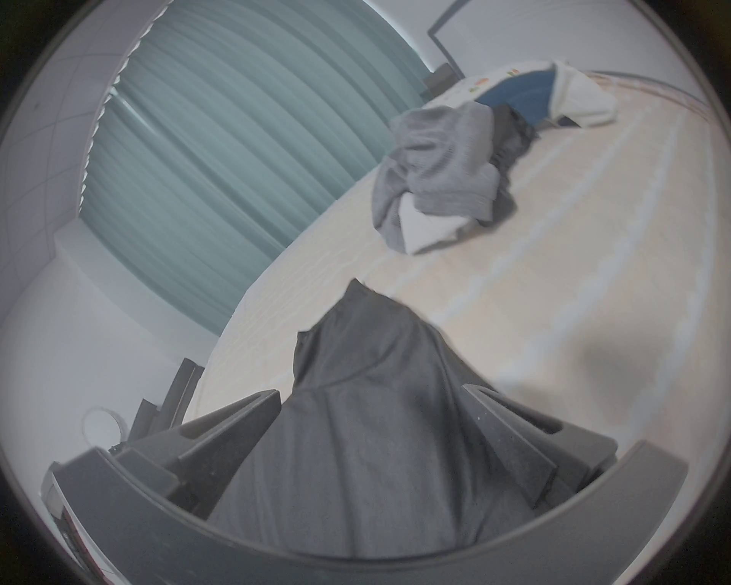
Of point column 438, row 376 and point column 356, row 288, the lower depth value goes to point column 438, row 376.
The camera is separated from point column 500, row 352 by 4.8 inches.
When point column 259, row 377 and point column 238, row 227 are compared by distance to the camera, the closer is point column 259, row 377.
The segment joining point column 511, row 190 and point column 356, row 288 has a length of 9.8 inches.
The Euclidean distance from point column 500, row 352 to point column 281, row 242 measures 64.2 inches.
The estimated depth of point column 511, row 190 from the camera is 7.9 inches.
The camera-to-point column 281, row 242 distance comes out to 58.7 inches.
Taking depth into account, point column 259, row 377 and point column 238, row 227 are 57.2 inches apart.
